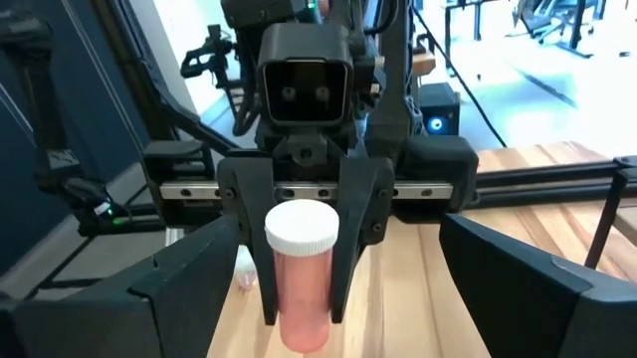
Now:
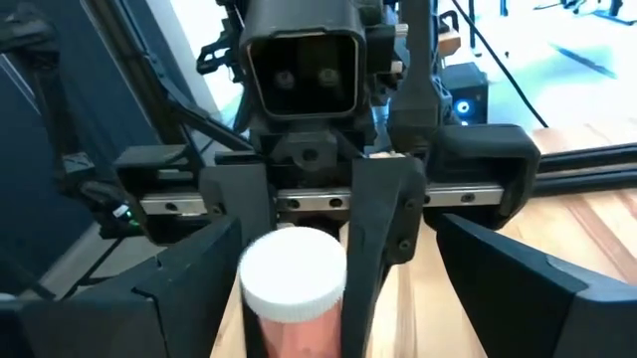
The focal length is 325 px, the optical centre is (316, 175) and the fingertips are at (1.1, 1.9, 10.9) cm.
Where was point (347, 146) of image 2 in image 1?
[335, 148]
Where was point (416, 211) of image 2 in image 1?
[387, 200]
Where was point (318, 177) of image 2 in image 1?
[310, 172]
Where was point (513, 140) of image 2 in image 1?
[459, 148]
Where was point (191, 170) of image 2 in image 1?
[204, 163]
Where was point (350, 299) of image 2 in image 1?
[337, 261]
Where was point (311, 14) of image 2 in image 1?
[314, 46]
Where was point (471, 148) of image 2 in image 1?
[429, 153]
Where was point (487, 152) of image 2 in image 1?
[440, 156]
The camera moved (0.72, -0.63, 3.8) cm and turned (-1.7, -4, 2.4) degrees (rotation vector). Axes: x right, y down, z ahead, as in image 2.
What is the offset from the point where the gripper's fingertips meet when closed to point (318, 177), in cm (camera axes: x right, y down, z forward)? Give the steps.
Same point in image 1: (310, 172)
Lens distortion: small, but the parallax is too slight for a reliable depth
Estimated depth ~ 15.0 cm
Right of the camera = (x - centre x) * depth / focal length = (318 - 316) * 15.0 / 325 = 0.1 cm
Down from the camera = (y - centre y) * depth / focal length = (177 - 175) * 15.0 / 325 = 0.1 cm
From the fingertips = (right, down, depth) - fingertips = (0.1, 0.1, 15.0) - (1.1, 1.9, 10.9) = (-1.0, -1.8, 4.1) cm
Between the fingers? no
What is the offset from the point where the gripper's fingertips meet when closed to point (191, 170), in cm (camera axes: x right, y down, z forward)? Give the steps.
Same point in image 1: (204, 163)
Lens distortion: small
Corrected for the turn = (204, 163) rotated by (1.7, 4, -2.4) degrees = (228, 158)
Shift in x = 228 - 191 = 37 px
Pixels from centre = 228 - 316 = -88 px
Depth = (focal length * move right - pixels from centre * move ahead) / shift = (325 * 0.72 - (-88) * 3.8) / 37 = (234 - (-334.4)) / 37 = 568.4 / 37 = 15.4 cm
Right of the camera = (x - centre x) * depth / focal length = (191 - 316) * 15.4 / 325 = -5.9 cm
Down from the camera = (y - centre y) * depth / focal length = (170 - 175) * 15.4 / 325 = -0.2 cm
From the fingertips = (right, down, depth) - fingertips = (-5.9, -0.2, 15.4) - (1.1, 1.9, 10.9) = (-7.0, -2.1, 4.5) cm
Between the fingers? no
